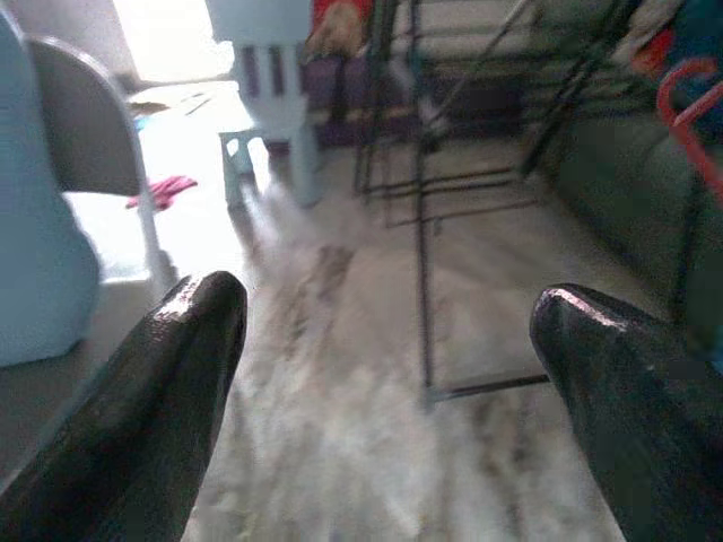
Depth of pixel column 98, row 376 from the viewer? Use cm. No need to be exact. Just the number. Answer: 6
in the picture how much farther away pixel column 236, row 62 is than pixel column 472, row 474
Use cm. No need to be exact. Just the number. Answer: 65
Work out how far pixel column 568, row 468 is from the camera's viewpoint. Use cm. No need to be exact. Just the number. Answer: 89
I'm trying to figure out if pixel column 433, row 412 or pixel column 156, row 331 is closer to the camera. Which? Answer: pixel column 156, row 331
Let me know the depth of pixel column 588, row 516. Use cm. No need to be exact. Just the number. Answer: 83
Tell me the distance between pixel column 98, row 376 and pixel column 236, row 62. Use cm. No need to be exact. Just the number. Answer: 168
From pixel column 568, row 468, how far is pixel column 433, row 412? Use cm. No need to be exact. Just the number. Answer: 28
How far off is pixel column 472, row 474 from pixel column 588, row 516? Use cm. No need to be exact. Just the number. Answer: 21
